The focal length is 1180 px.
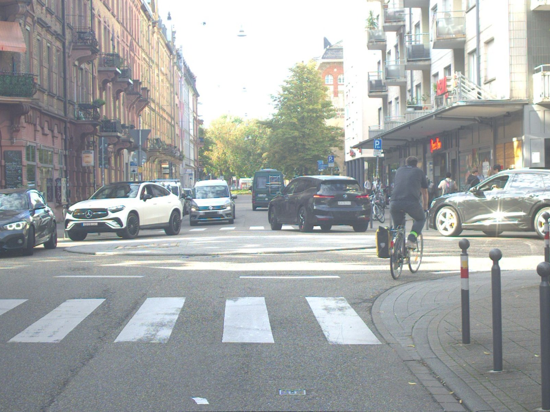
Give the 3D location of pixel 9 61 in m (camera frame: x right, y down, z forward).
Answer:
(-9.32, -5.06, 41.30)

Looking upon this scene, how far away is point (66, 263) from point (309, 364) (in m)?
12.4

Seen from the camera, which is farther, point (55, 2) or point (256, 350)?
point (55, 2)

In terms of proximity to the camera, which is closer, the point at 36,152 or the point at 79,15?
the point at 36,152

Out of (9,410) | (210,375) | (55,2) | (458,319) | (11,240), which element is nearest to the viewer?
(9,410)

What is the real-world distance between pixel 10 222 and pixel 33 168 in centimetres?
1807

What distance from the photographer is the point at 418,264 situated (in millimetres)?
17524

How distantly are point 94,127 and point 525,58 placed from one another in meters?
25.2

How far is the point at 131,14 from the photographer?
248 ft

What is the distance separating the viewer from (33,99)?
40.8 m

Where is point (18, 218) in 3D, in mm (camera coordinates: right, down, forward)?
(-5306, 262, 24333)

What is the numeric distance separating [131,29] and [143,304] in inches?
2483

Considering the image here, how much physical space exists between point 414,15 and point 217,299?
44501mm

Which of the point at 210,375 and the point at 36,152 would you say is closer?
the point at 210,375

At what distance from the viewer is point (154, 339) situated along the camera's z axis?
11.3 metres

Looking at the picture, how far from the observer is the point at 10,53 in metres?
41.3

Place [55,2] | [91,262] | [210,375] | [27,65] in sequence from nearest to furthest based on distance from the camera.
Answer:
[210,375] → [91,262] → [27,65] → [55,2]

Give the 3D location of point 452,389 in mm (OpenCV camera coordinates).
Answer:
(1309, 1352, 8718)

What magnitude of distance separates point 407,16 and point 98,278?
42.0 metres

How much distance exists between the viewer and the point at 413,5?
59.9 m

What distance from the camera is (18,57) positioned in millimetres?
41488

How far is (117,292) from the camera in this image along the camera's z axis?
15.9 m

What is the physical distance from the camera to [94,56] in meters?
56.2
